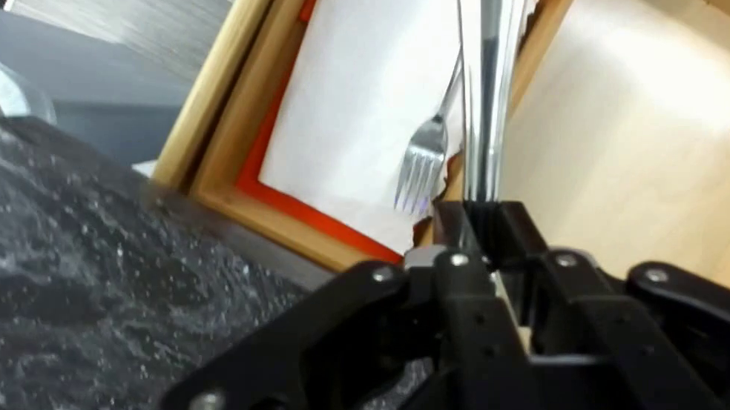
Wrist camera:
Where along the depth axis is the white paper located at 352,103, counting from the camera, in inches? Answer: Approx. 14.3 inches.
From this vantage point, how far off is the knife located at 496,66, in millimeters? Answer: Approx. 164 millimeters.
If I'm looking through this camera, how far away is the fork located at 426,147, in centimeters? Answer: Approx. 36.8 centimeters.
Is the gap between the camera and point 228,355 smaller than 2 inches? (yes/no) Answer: No.
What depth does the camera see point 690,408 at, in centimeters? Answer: Approx. 7.4 centimeters.
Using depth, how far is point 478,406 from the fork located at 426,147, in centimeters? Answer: Approx. 30.1 centimeters.
